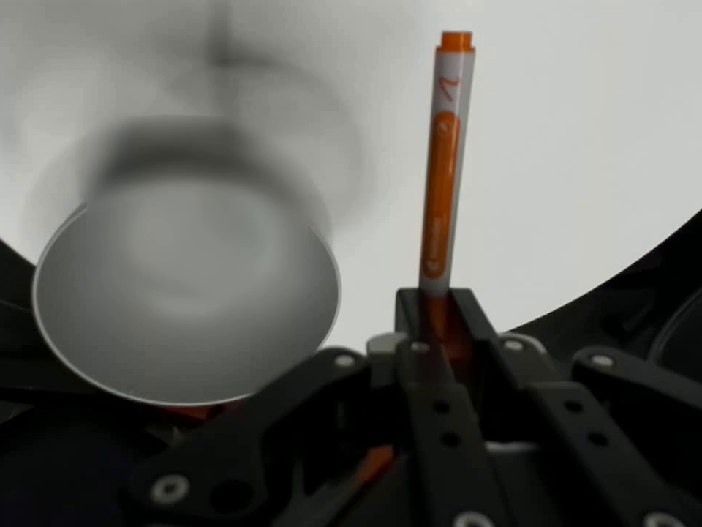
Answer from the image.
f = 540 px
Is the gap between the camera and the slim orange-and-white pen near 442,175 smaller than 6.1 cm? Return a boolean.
false
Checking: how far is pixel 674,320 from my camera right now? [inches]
47.4 in
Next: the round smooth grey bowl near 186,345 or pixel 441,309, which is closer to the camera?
pixel 441,309
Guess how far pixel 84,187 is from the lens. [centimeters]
32.4 cm
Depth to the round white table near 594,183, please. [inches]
16.2 in
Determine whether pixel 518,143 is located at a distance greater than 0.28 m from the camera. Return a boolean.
true
